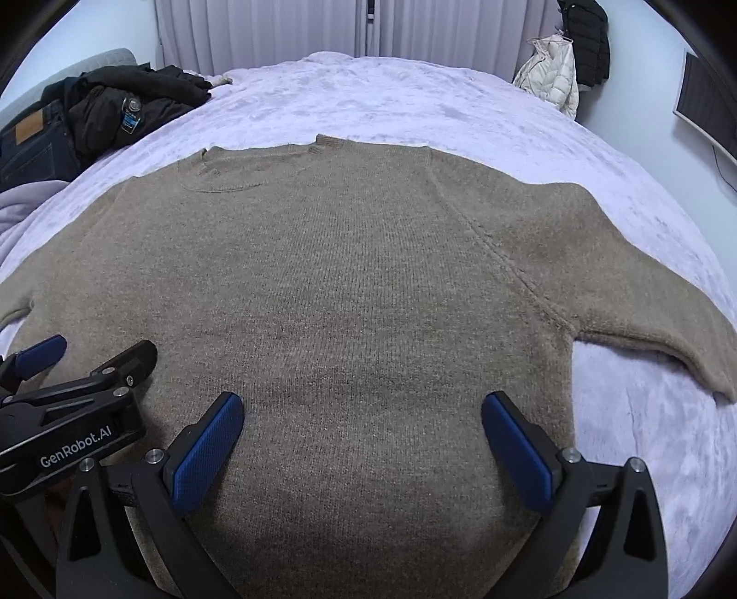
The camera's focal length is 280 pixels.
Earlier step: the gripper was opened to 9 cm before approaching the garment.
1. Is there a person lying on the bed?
No, nobody is there.
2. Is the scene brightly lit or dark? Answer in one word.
Bright
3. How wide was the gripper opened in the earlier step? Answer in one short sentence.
The gripper was opened to 9 cm.
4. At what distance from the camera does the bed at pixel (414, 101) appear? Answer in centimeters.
The camera is 33.7 centimetres from the bed at pixel (414, 101).
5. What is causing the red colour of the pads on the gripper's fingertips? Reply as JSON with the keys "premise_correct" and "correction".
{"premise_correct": false, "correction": "The pads on the gripper's fingertips are blue, not red."}
